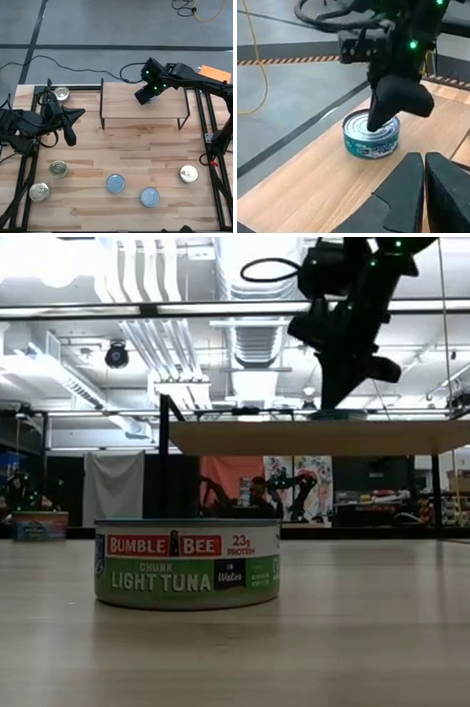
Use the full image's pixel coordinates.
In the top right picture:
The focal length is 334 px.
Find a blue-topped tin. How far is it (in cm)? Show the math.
Pixel: (371, 134)
Opposite edges: (343, 133), (398, 133)
Apparent size = 398 - 343 = 55 px
Actual size ≈ 8.0 cm
Depth = focal length × actual size / apparent size = 334 × 8.0 / 55 = 48.6 cm
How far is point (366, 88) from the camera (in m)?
2.709
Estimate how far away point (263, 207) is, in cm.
40.2
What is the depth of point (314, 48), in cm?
345.0
